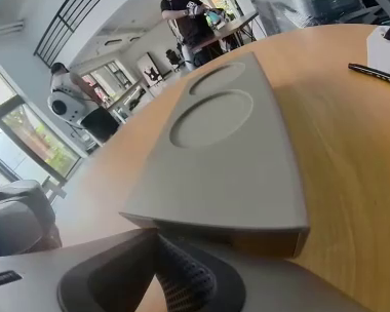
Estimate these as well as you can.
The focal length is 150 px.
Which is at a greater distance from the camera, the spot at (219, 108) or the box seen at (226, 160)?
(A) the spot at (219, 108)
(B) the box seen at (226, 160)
A

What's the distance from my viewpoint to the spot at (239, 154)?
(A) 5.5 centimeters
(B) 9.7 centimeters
B

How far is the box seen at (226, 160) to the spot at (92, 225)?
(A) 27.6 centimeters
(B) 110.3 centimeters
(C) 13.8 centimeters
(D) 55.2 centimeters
A

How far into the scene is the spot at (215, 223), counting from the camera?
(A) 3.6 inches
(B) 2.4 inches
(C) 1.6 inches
A

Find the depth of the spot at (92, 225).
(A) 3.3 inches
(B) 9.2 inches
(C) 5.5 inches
B

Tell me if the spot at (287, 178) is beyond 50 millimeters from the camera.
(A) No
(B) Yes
B

